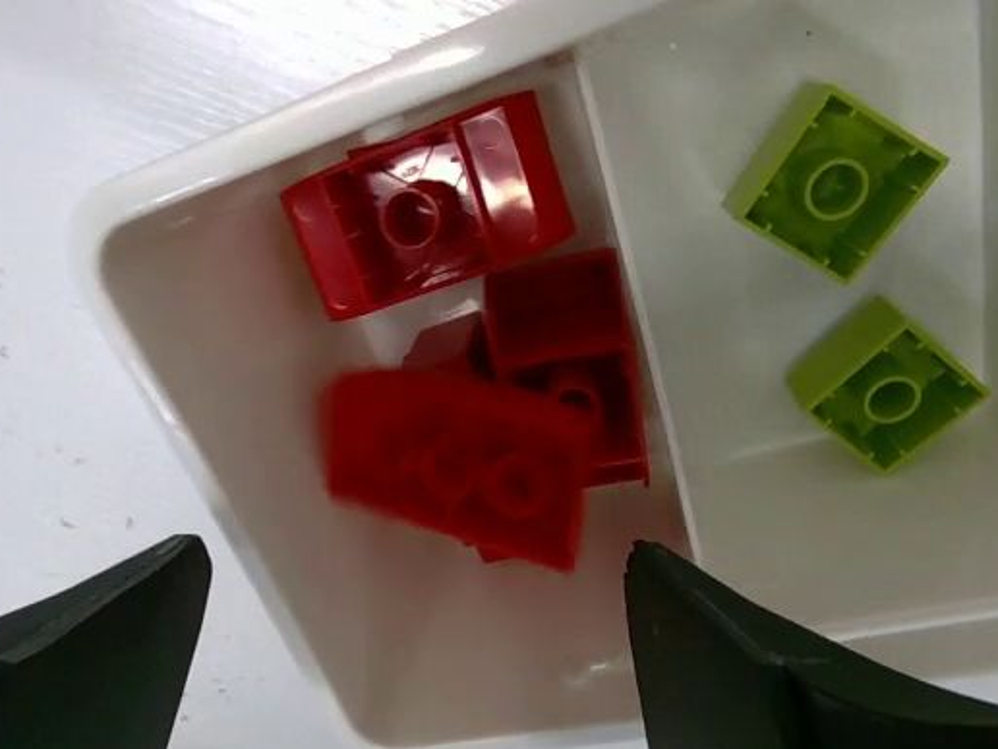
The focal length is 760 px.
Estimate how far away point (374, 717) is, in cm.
18.5
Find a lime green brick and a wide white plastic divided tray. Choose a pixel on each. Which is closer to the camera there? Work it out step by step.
Lime green brick: at (836, 173), depth ≈ 17.1 cm
Wide white plastic divided tray: at (438, 647), depth ≈ 20.3 cm
Compare the depths: 17.1 < 20.3
Closer to the camera: lime green brick
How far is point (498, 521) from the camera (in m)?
0.17
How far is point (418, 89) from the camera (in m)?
0.11
